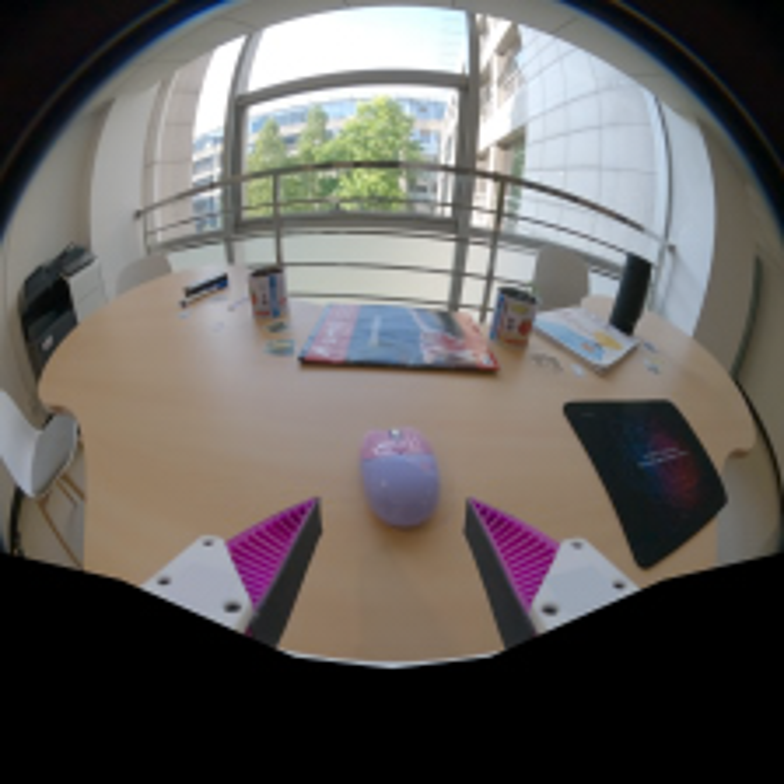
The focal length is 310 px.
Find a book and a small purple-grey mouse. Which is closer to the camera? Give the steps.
Book: pixel (393, 337), depth ≈ 46.9 cm
Small purple-grey mouse: pixel (397, 467), depth ≈ 23.3 cm
Depths: 23.3 < 46.9
Answer: small purple-grey mouse
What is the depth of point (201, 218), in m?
1.64
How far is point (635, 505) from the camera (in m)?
0.23
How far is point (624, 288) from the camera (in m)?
0.56
